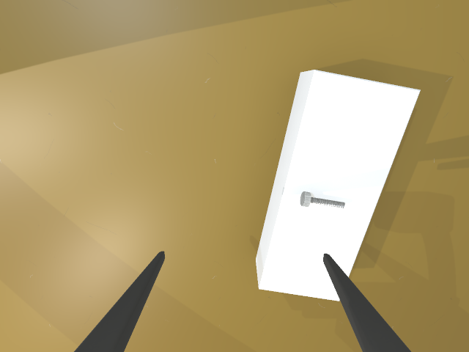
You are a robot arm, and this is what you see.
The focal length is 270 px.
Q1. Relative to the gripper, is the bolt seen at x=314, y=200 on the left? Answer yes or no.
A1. No

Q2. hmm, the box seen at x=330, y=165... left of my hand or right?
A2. Looks like right.

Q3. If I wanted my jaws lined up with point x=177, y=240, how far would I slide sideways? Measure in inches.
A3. For point x=177, y=240: 2.2 inches to the left.

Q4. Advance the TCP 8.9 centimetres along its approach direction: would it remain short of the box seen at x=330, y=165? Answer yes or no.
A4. No

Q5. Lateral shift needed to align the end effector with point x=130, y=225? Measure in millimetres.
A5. Approximately 96 millimetres to the left.

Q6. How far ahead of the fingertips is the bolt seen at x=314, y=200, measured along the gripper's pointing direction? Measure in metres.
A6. Close to 0.051 metres.

